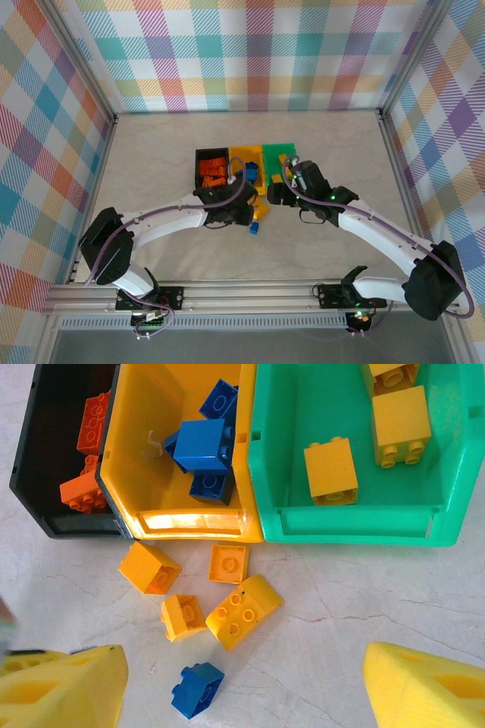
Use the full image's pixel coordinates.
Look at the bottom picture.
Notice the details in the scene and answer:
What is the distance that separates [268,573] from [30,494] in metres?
0.24

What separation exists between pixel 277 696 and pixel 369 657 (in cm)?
16.1

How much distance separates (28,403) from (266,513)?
271 millimetres

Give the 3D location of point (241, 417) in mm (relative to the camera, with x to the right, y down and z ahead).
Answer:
(2, -84, 192)

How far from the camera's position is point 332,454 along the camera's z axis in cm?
20.9

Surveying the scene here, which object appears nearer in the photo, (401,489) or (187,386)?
(401,489)

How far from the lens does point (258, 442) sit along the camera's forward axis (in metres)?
0.18

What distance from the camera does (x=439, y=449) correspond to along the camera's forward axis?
7.01 inches

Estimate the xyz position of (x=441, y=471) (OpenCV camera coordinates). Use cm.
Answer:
(12.1, -4.5, 17.6)

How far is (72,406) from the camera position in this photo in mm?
327

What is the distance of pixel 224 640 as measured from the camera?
23.4cm

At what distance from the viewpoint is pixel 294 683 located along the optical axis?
0.738ft

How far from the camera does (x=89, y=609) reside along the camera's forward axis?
317 millimetres

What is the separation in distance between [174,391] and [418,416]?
0.22m

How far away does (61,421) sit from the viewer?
316 millimetres

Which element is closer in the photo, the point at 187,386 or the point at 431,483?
the point at 431,483

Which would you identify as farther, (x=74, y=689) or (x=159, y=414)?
(x=159, y=414)
